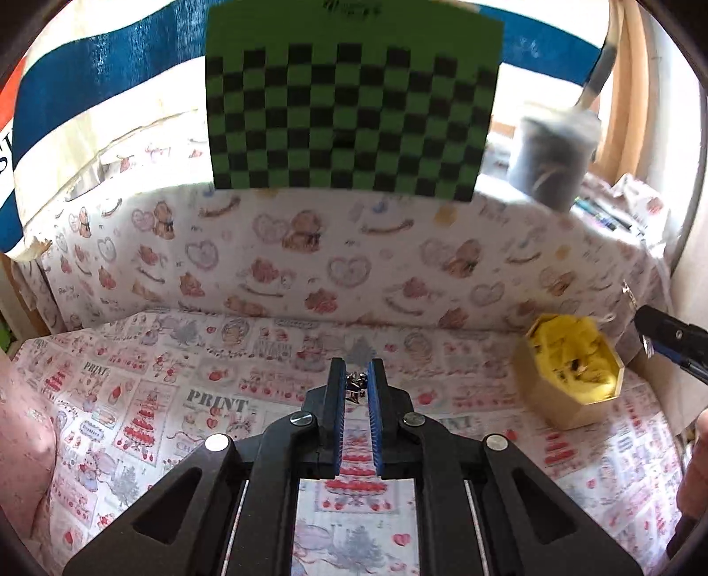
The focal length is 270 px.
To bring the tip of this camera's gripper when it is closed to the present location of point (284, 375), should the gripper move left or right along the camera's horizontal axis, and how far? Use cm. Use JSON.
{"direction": "left", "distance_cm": 5.5}

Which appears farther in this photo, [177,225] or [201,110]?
[177,225]

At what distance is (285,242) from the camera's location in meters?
0.205

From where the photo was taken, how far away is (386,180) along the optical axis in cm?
15.4

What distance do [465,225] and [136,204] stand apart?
0.283 metres

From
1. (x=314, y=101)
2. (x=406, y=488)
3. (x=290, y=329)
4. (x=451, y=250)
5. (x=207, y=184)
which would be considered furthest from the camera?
(x=290, y=329)

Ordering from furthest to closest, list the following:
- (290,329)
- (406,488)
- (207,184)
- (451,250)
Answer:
(290,329) → (451,250) → (207,184) → (406,488)

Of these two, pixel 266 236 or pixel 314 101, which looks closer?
pixel 314 101

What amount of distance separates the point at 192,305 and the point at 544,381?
337 millimetres

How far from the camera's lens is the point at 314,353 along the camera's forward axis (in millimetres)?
230

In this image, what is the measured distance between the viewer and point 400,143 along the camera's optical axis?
0.450 ft

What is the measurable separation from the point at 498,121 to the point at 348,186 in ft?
0.905

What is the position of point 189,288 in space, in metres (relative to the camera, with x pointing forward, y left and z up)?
(0.235, 0.162, 0.007)

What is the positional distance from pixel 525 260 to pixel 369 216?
15.0cm

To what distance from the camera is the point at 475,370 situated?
0.743ft

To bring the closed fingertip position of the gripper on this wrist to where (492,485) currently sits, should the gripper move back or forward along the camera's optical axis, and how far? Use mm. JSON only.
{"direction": "back", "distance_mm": 81}

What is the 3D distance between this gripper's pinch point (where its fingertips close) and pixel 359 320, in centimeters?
13.1

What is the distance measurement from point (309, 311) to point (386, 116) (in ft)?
0.596

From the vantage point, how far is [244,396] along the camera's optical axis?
18.9cm

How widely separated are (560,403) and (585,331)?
0.095 meters

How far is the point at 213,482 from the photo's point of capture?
0.158 ft

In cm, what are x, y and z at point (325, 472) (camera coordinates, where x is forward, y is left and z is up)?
(6.5, 0.8, -5.0)

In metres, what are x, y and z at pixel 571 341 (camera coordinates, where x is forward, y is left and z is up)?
(0.216, -0.231, -0.049)

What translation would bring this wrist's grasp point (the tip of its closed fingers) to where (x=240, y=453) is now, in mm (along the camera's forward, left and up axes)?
(-65, 33, -11)

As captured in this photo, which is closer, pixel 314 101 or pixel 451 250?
pixel 314 101

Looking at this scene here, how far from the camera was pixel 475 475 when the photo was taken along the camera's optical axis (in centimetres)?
6.0

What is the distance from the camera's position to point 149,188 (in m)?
0.174
